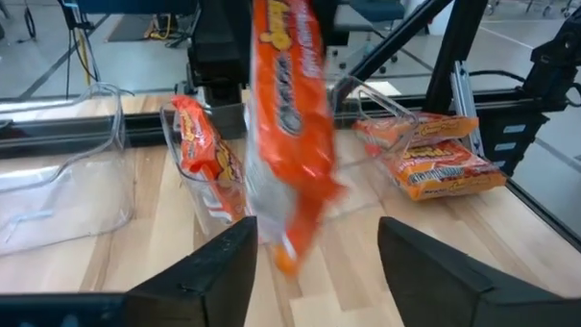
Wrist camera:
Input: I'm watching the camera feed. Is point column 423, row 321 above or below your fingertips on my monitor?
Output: below
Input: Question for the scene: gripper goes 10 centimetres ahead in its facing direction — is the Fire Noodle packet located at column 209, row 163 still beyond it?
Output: yep
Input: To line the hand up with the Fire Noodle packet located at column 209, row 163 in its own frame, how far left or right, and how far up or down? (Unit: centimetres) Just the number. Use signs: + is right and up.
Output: (-7.9, -2.5)
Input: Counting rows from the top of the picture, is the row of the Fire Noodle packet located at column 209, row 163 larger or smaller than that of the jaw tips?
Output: smaller
